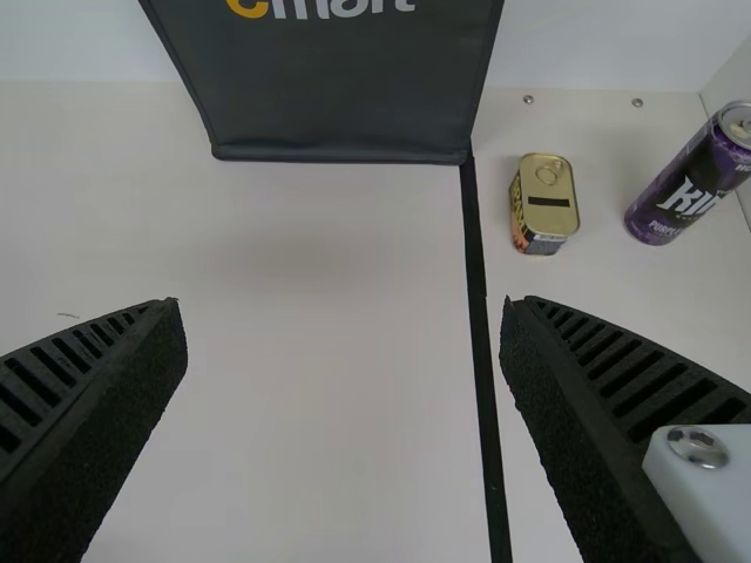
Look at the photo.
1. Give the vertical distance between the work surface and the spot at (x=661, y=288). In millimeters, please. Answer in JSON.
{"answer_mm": 0}
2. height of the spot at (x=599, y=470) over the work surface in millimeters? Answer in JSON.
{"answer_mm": 363}
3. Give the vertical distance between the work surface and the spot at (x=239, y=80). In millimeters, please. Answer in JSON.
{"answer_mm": 112}
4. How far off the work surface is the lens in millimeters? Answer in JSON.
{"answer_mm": 436}
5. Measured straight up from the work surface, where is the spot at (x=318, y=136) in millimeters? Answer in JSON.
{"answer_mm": 37}
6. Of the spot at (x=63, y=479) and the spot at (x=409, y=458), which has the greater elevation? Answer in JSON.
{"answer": "spot at (x=63, y=479)"}
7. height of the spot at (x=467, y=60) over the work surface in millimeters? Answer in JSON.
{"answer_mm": 141}
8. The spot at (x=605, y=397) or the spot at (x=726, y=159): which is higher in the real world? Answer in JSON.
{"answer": "spot at (x=605, y=397)"}
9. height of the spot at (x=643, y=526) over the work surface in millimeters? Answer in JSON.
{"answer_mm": 372}
